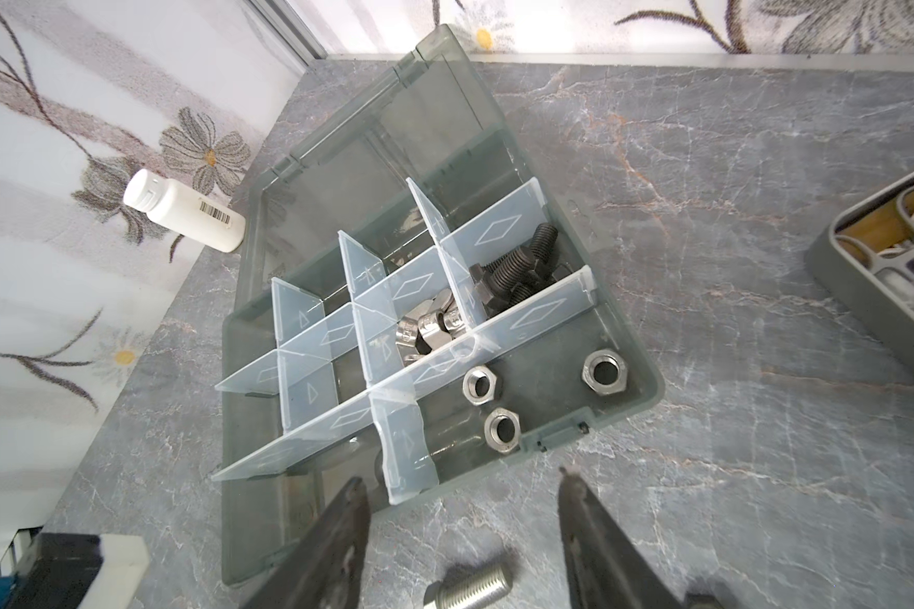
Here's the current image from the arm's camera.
from the fingertips, is the white bottle seen at 188,214 under 40 inches away
Reply YES or NO.
YES

Let me know the depth of the box seen at 559,437.
6.8 inches

What left-right shift would put the TCP in line with the box seen at 559,437?
right: 2.0 inches

